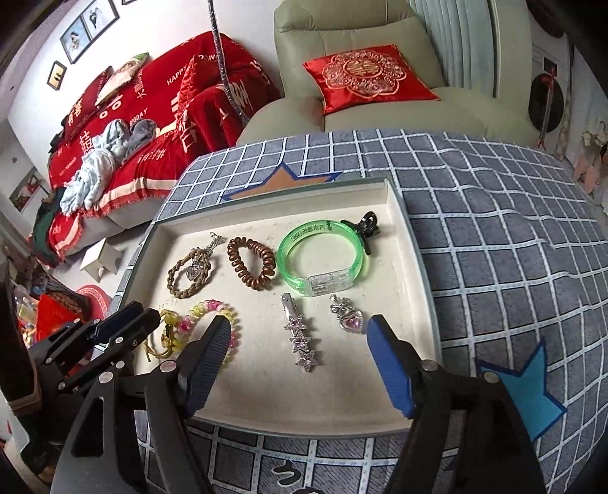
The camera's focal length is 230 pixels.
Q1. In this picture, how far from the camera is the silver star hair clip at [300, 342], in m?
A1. About 0.171m from the camera.

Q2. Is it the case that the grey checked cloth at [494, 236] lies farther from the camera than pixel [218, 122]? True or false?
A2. false

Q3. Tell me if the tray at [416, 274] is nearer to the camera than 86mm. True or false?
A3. false

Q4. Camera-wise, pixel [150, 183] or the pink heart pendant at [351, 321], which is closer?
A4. That would be the pink heart pendant at [351, 321].

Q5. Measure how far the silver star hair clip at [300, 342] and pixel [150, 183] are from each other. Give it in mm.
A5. I get 1062mm.

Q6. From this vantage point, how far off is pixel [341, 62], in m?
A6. The depth is 0.636m.

